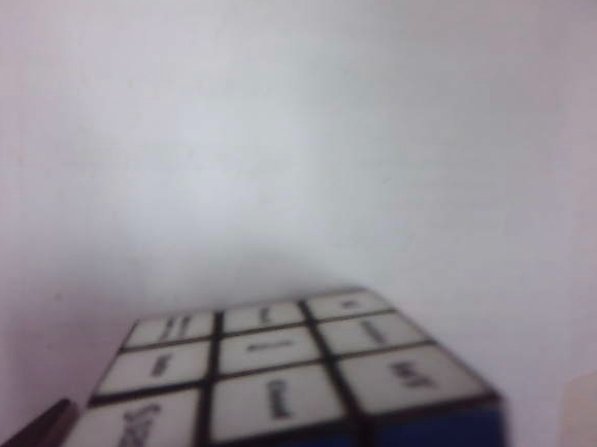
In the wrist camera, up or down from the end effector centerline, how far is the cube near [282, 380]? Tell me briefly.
Roughly 2.6 centimeters up.
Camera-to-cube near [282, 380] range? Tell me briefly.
Roughly 6.8 centimeters from the viewpoint.
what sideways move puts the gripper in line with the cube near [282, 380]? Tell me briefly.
About 0.7 centimeters to the right, I think.
